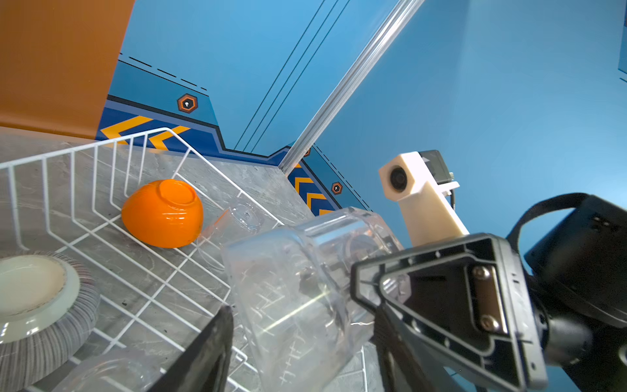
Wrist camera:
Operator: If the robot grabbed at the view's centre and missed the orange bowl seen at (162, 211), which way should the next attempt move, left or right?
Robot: Left
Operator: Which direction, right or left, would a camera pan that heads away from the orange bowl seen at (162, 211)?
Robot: Right
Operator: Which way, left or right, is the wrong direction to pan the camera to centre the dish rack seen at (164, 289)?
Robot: Right
